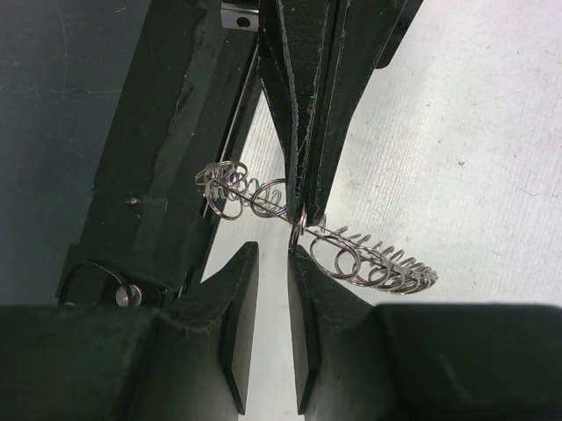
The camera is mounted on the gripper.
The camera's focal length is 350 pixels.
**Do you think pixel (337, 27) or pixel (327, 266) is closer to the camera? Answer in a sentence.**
I'd say pixel (337, 27).

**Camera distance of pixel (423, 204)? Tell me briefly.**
Roughly 351 mm.

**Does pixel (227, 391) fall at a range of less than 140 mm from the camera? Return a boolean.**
True

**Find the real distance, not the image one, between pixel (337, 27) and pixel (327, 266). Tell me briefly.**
284 mm or so.

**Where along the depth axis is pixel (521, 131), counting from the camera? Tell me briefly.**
343 mm.

